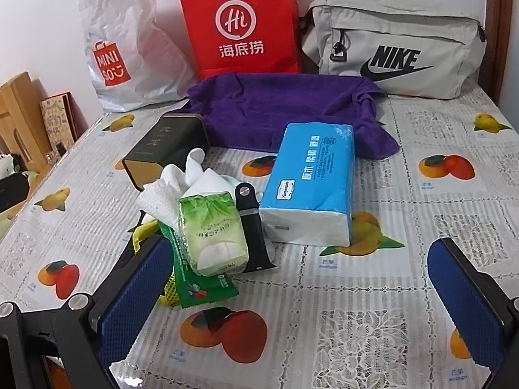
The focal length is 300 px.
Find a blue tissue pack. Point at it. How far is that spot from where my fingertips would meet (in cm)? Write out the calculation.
Where the fingertips would meet: at (303, 235), depth: about 12.9 cm
Blue tissue pack: at (306, 202), depth: about 28.9 cm
Forward = object depth - fingertip depth = 28.9 - 12.9 = 16.0 cm
Right of the fingertips: about 0.5 cm
Down from the fingertips: about 1.2 cm
Distance = sqrt(forward^2 + right^2 + down^2) = sqrt(16.0^2 + 0.5^2 + 1.2^2) = 16.1 cm
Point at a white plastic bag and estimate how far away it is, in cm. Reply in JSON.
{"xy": [137, 66], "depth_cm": 54.0}
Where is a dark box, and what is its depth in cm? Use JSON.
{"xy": [177, 133], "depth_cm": 40.4}
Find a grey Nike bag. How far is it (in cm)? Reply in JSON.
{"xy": [412, 48], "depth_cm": 51.7}
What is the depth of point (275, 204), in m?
0.291
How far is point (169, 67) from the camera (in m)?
0.596
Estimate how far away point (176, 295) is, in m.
0.255
